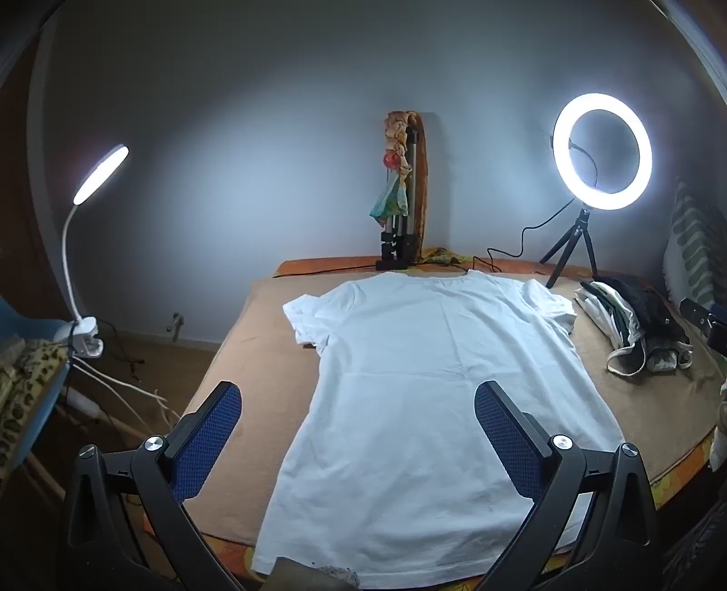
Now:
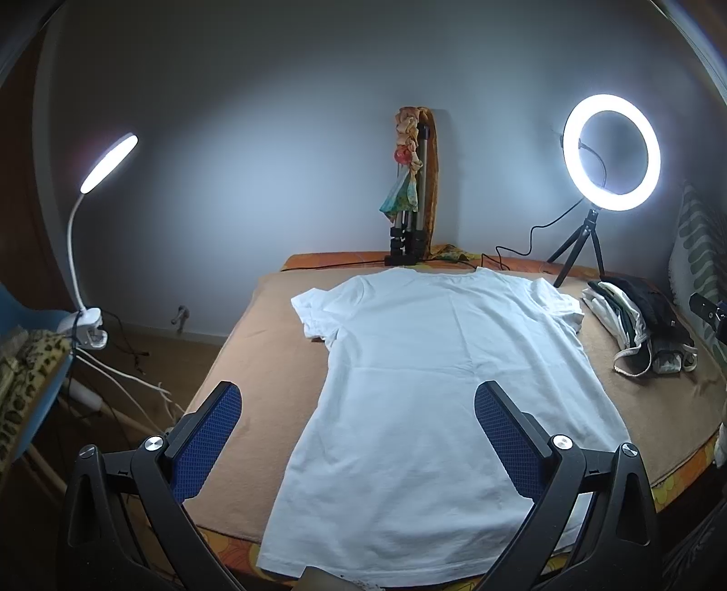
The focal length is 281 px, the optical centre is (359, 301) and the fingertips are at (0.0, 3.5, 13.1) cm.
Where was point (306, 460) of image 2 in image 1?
[298, 465]
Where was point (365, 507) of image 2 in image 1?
[357, 510]
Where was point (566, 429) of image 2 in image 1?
[559, 430]
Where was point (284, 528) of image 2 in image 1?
[277, 532]
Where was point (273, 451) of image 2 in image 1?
[265, 456]
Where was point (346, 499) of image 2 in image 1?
[337, 502]
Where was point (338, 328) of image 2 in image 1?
[329, 334]
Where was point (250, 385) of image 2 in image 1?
[242, 391]
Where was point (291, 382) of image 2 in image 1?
[282, 388]
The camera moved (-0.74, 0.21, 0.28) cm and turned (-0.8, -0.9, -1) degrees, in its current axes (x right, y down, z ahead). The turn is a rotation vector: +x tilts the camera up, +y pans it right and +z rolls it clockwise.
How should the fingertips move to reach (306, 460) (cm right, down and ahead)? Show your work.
Match in image 1: (298, 465)
Lens distortion: too large to triangulate
Depth by eye ≈ 23.1 cm
Right of the camera ≈ -5.0 cm
Down from the camera ≈ 15.0 cm
From the fingertips = (right, down, depth) - fingertips = (-5.0, 15.0, 23.1) - (0.0, 3.5, 13.1) = (-5.0, 11.5, 10.0) cm
Between the fingers? no
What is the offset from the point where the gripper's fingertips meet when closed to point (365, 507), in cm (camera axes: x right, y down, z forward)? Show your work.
Match in image 1: (357, 510)
Lens distortion: too large to triangulate
Depth by eye ≈ 18.9 cm
Right of the camera ≈ 0.6 cm
Down from the camera ≈ 17.3 cm
From the fingertips = (right, down, depth) - fingertips = (0.6, 17.3, 18.9) - (0.0, 3.5, 13.1) = (0.6, 13.8, 5.8) cm
Between the fingers? no
